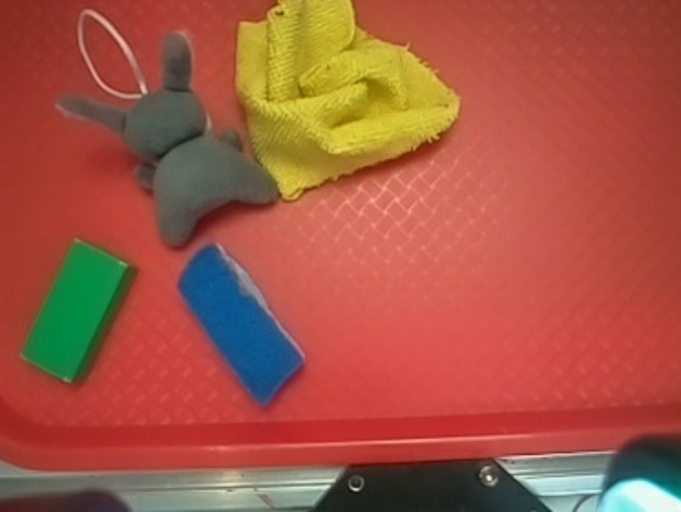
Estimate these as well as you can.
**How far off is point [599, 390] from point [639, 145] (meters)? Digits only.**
0.120

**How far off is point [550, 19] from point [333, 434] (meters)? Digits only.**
0.225

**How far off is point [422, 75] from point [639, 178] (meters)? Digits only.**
0.118

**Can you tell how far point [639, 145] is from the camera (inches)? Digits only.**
11.3

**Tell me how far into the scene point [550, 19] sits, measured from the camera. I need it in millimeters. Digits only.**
297

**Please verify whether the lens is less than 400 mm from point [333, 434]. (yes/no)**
Yes

